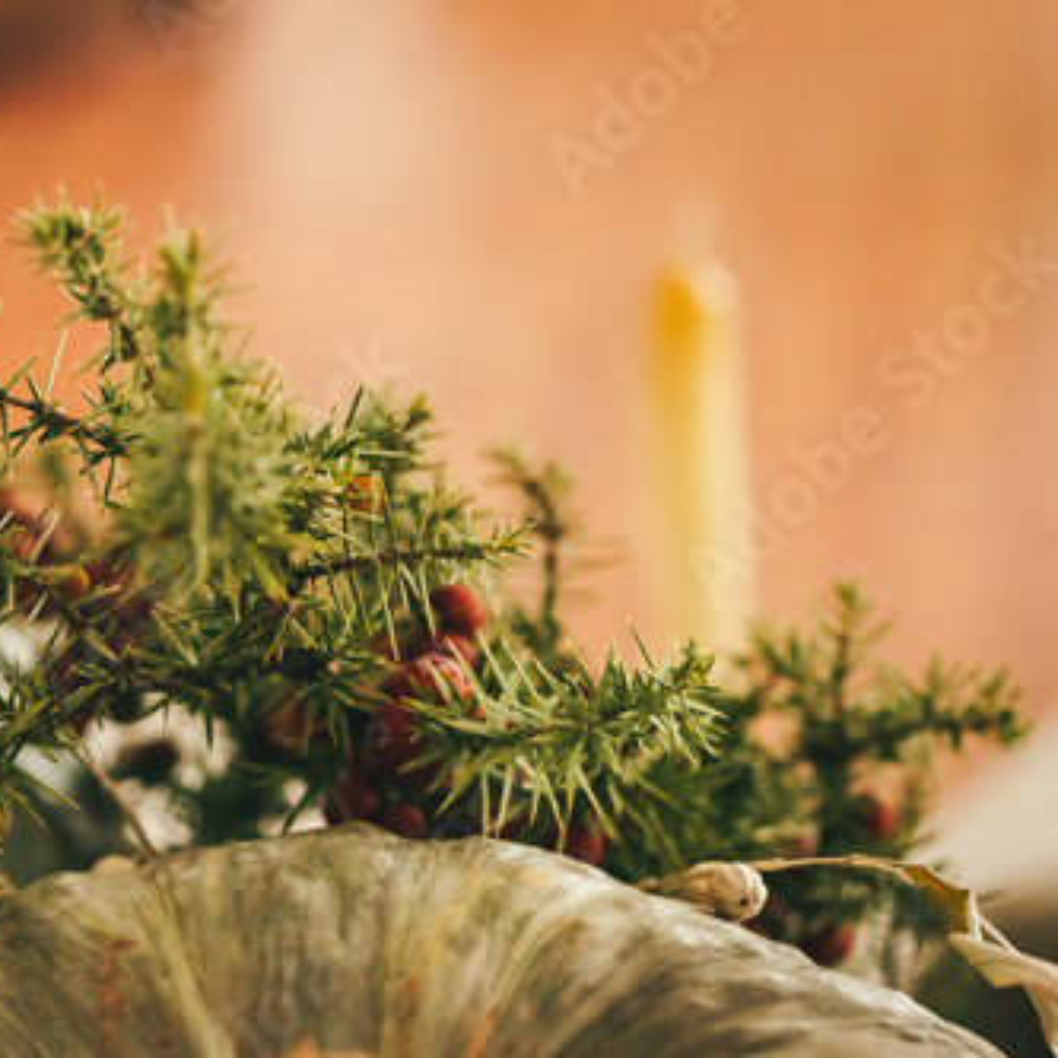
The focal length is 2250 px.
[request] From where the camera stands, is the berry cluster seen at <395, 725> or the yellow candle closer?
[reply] The berry cluster.
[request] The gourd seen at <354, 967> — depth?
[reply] Approximately 33.1 cm.
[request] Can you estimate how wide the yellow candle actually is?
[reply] Approximately 2.3 cm.
